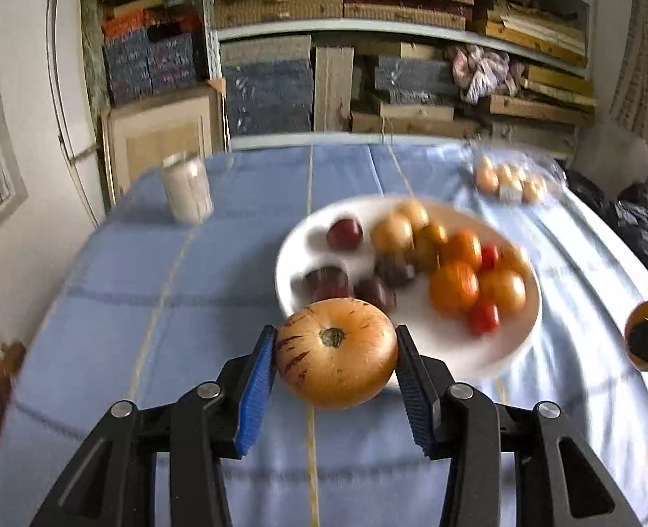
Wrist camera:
Is the white jar at pixel (187, 190) or the round table at pixel (137, 290) the nearer one?
The round table.
what is distance of the spot at pixel (299, 36) to the camera
Round it.
Around 101 centimetres.
Is the separation between the white plate at pixel (509, 339) and the camera under 40 centimetres?
Yes.
From the camera's point of view, is the spot at pixel (303, 300) more than 20 centimetres away?
Yes.
